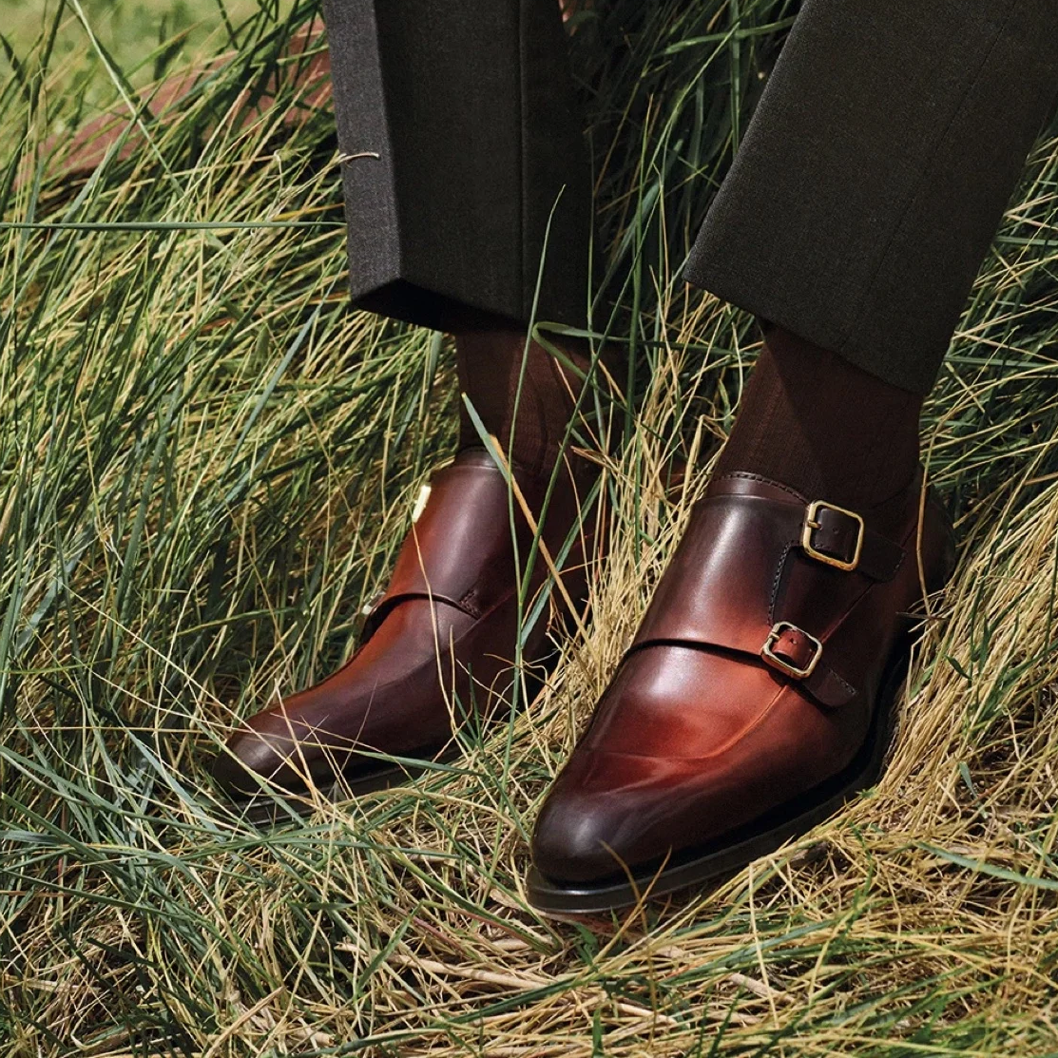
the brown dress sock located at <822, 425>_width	8.7 centimeters
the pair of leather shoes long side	31.4 centimeters
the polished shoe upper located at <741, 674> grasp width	11.6 centimeters
